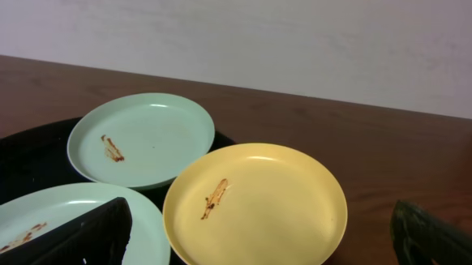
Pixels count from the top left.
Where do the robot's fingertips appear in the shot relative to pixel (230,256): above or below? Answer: above
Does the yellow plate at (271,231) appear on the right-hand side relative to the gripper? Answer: yep
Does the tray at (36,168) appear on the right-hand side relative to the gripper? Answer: nope
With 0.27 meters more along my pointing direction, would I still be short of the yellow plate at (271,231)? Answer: nope
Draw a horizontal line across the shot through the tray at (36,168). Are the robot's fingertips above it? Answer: nope
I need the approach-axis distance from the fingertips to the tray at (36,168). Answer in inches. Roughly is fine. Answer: 7 inches
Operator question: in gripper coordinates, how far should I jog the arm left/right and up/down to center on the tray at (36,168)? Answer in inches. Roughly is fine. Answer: left 10 inches, down 4 inches
